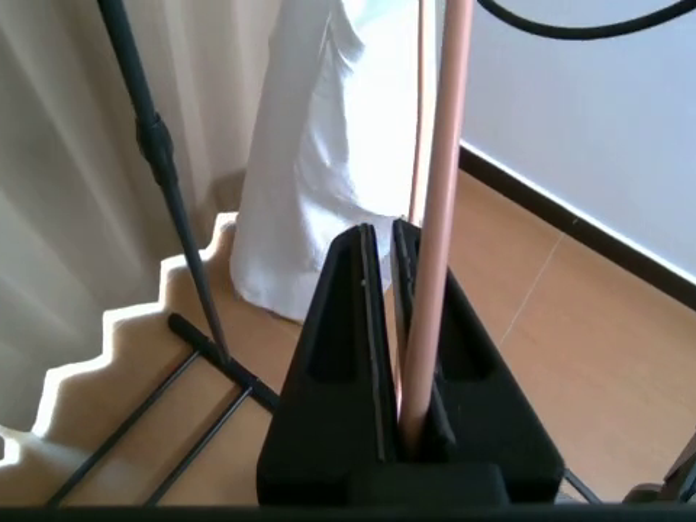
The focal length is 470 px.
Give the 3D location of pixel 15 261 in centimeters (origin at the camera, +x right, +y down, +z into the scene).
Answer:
(-55.4, 0.1, 78.5)

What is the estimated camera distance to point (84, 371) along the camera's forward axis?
1.175 metres

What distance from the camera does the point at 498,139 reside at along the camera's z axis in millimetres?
1537

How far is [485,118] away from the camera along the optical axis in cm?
150.7

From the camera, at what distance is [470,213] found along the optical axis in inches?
62.92

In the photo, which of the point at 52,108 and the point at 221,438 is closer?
the point at 52,108

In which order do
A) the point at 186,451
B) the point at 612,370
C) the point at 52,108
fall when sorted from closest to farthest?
the point at 52,108 → the point at 186,451 → the point at 612,370

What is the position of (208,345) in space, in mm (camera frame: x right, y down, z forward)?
(-359, 217, 1217)

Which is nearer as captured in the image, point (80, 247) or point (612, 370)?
point (80, 247)

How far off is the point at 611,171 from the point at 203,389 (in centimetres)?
127.1

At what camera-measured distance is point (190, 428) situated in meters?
1.137

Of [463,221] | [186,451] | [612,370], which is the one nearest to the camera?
[186,451]

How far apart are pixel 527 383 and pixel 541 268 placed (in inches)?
15.49

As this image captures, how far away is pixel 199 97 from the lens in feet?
3.275

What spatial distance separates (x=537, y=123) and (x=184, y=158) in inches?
39.63

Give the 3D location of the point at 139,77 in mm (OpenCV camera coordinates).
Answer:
(-190, -167, 432)

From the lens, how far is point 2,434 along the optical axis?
1008mm

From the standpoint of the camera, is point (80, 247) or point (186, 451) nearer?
point (80, 247)

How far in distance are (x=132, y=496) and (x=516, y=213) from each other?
137.8cm

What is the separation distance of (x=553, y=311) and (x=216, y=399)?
99.3 centimetres

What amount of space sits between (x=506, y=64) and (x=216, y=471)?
1308 millimetres

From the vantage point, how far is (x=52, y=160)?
737 millimetres

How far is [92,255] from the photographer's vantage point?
0.984 metres
